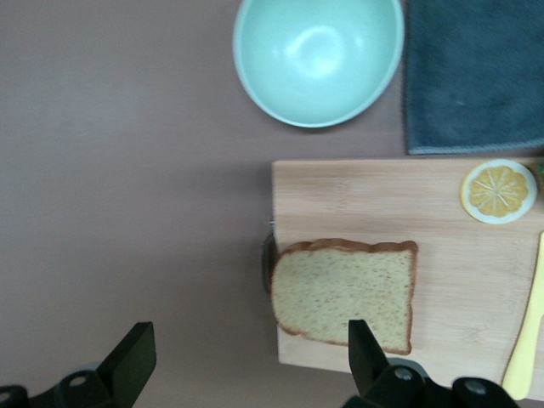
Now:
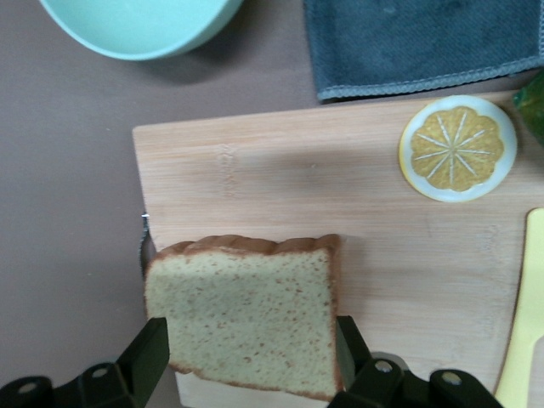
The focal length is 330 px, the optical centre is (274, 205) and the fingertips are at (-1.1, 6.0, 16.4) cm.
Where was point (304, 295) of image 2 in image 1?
[392, 280]
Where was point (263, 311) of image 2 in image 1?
[361, 290]
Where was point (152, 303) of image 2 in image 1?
[277, 283]
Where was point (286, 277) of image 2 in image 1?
[381, 268]
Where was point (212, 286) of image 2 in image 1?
[326, 273]
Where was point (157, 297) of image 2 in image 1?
[282, 280]
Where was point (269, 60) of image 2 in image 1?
[372, 125]
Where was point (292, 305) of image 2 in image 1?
[382, 287]
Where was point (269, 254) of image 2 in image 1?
[371, 252]
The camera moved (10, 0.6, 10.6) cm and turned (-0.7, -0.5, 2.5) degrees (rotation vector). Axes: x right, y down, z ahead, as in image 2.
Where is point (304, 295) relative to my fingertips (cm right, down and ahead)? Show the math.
Same point in image 1: (392, 280)
Lens distortion: small
Without the rotation = (392, 280) rotated by (0.7, 0.5, -2.5) degrees = (398, 271)
Parallax in x = 398 - 304 = 94 px
Pixels from centre = 398 - 274 = 124 px
Depth = (focal length * move right - pixels from centre * move ahead) / parallax = (330 * 10 - 124 * 10.6) / 94 = (3300 - 1314.4) / 94 = 1985.6 / 94 = 21.1 cm
Right of the camera = (x - centre x) * depth / focal length = (304 - 274) * 21.1 / 330 = 1.9 cm
Down from the camera = (y - centre y) * depth / focal length = (295 - 205) * 21.1 / 330 = 5.8 cm
From the fingertips = (right, down, depth) - fingertips = (1.9, 5.8, 21.1) - (-1.1, 6.0, 16.4) = (3.0, -0.2, 4.7) cm
Between the fingers? no
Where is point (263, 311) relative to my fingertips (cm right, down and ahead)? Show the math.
Same point in image 1: (361, 290)
Lens distortion: small
Without the rotation = (361, 290) rotated by (0.7, 0.5, -2.5) degrees = (367, 282)
Parallax in x = 367 - 263 = 104 px
Pixels from centre = 367 - 274 = 93 px
Depth = (focal length * move right - pixels from centre * move ahead) / parallax = (330 * 10 - 93 * 10.6) / 104 = (3300 - 985.8) / 104 = 2314.2 / 104 = 22.3 cm
Right of the camera = (x - centre x) * depth / focal length = (263 - 274) * 22.3 / 330 = -0.7 cm
Down from the camera = (y - centre y) * depth / focal length = (311 - 205) * 22.3 / 330 = 7.2 cm
From the fingertips = (right, down, depth) - fingertips = (-0.7, 7.2, 22.3) - (-1.1, 6.0, 16.4) = (0.4, 1.2, 5.9) cm
Between the fingers? no
